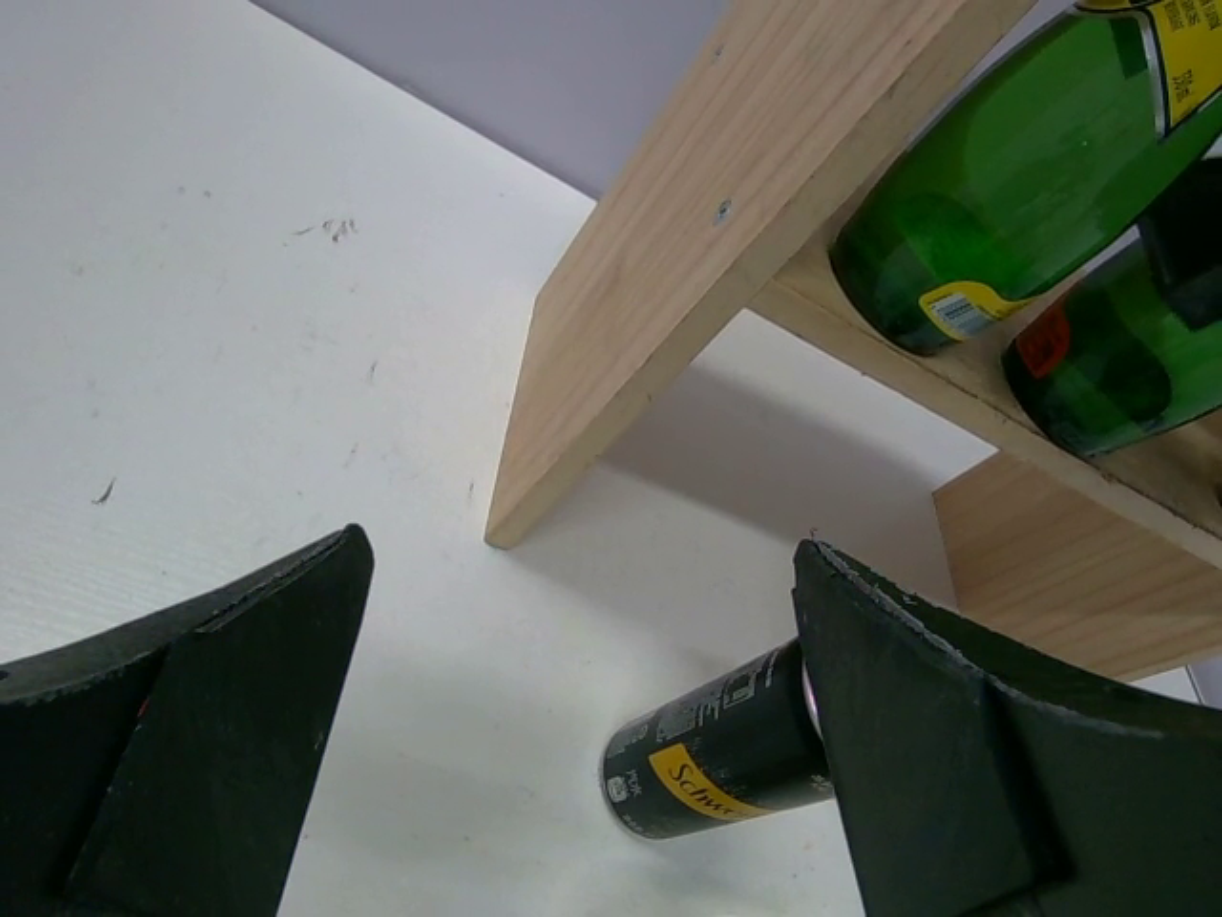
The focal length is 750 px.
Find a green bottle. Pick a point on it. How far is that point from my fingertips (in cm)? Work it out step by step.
Where the fingertips would meet: pixel (578, 552), depth ≈ 14.9 cm
Green bottle: pixel (1072, 134), depth ≈ 20.7 cm
Ahead = object depth − fingertip depth = 20.7 − 14.9 = 5.8 cm
Right of the fingertips ≈ 13.6 cm
Down from the fingertips ≈ -11.0 cm
Straight-line distance = √(ahead² + right² + down²) = √(5.8² + 13.6² + (-11.0)²) = 18.4 cm
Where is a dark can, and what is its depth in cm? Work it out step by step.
Position in the image: (732, 753)
Edge pixels: (695, 693), (727, 822)
Size in the image = √((727 − 695)² + (822 − 693)²) = 133 px
True size ≈ 5.2 cm
Depth = focal length × true size / size in the image = 750 × 5.2 / 133 = 29.3 cm
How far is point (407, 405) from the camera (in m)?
0.40
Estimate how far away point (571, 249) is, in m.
0.47
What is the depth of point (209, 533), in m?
0.32
